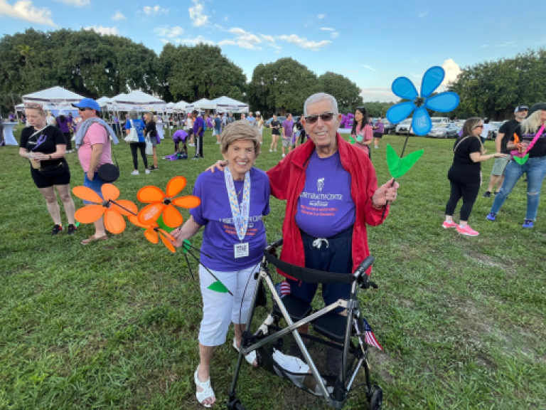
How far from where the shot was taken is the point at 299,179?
1.75 meters

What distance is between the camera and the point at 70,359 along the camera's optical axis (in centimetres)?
205

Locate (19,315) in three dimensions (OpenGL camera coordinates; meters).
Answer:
(-2.25, -0.98, -2.42)

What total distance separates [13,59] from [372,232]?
43603 millimetres

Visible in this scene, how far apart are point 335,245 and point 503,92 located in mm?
39611

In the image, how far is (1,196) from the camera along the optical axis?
5609 millimetres

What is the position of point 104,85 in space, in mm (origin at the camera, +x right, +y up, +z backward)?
(-18428, 13074, -29766)

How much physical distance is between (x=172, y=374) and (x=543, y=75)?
43585mm

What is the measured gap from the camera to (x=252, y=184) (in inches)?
66.1

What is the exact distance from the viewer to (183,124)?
25250 millimetres

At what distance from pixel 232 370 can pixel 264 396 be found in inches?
12.0

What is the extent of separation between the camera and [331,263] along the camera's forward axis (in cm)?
175

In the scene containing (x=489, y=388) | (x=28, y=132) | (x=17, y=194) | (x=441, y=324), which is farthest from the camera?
(x=17, y=194)

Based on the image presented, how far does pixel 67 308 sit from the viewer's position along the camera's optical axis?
2551 mm

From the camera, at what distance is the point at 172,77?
35406mm

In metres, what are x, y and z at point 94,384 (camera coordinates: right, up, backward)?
(-1.22, -1.23, -1.86)

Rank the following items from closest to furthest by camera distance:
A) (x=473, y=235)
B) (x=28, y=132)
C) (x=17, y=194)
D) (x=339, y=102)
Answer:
(x=28, y=132) → (x=473, y=235) → (x=17, y=194) → (x=339, y=102)

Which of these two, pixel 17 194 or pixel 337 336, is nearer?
pixel 337 336

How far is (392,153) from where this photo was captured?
4.55 ft

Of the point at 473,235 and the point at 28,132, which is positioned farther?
the point at 473,235

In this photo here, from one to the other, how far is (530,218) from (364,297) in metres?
3.60

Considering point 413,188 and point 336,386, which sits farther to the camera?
point 413,188

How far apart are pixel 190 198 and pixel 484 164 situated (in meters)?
12.7
